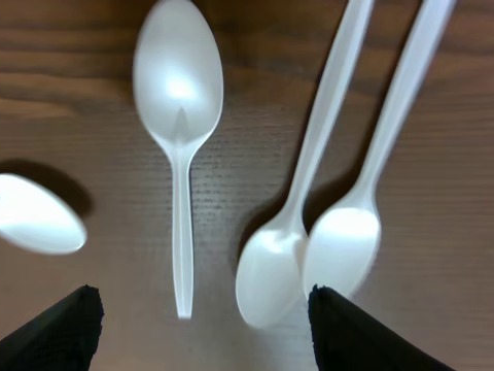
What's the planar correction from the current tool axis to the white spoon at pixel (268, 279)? right by 3.5 centimeters, down by 4.7 centimeters
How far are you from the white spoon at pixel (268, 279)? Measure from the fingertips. around 8.6 centimeters
